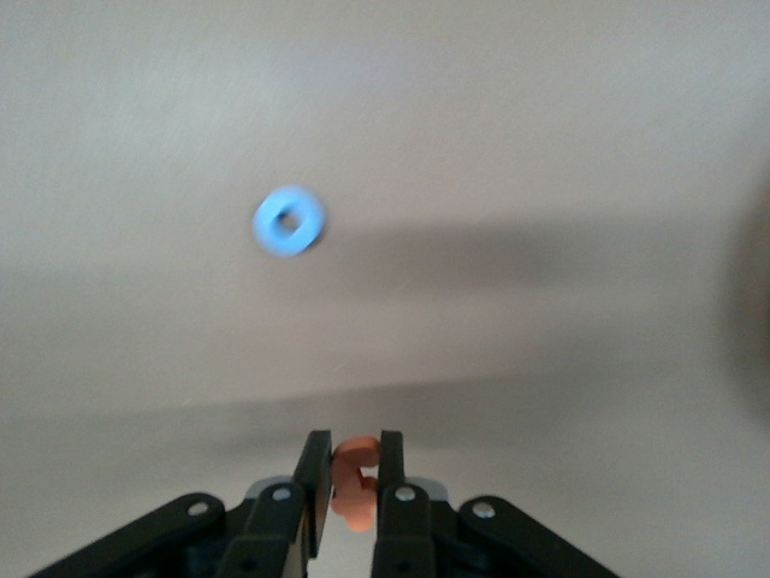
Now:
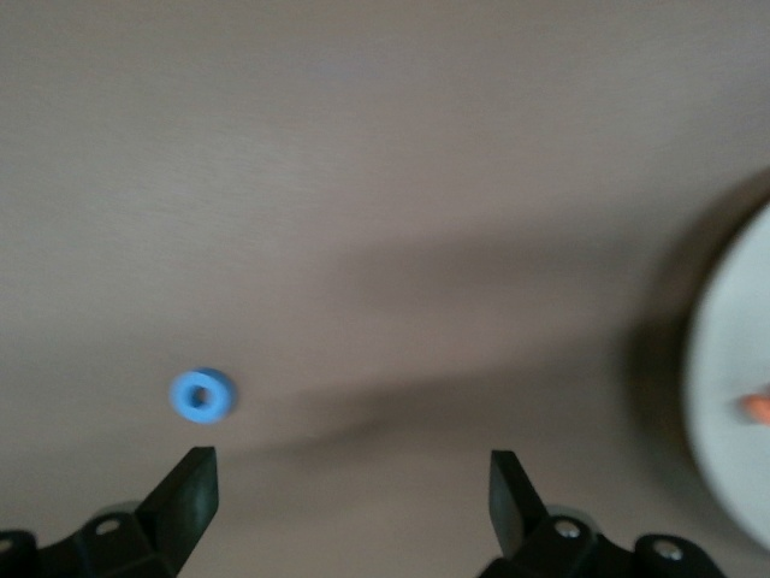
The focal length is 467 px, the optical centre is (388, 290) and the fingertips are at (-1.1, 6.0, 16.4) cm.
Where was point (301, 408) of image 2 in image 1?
[388, 244]
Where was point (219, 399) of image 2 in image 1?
[307, 223]
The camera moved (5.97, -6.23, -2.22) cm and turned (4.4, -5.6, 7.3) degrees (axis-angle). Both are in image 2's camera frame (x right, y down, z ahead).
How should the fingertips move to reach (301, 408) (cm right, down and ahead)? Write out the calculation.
Match in image 1: (388, 244)
Lens distortion: small
With the camera's turn undone = (388, 244) rotated by (-4.4, 5.6, -7.3) degrees = (430, 277)
Disparity in y = 277 - 408 = -131 px
Pixels from centre = 277 - 290 = -13 px
Depth = (focal length × move down - pixels from centre × move ahead) / disparity = (467 × (-6.23) - (-13) × (-2.22)) / (-131) = (-2909.41 - 28.86) / (-131) = -2938.27 / (-131) = 22.4 cm
Right of the camera = (x - centre x) × depth / focal length = (301 - 388) × 22.4 / 467 = -4.2 cm
Down from the camera = (y - centre y) × depth / focal length = (408 - 290) × 22.4 / 467 = 5.7 cm
From the fingertips = (right, down, depth) - fingertips = (-4.2, 5.7, 22.4) - (-1.1, 6.0, 16.4) = (-3.1, -0.3, 6.0) cm
Is that point where the fingertips would close? no
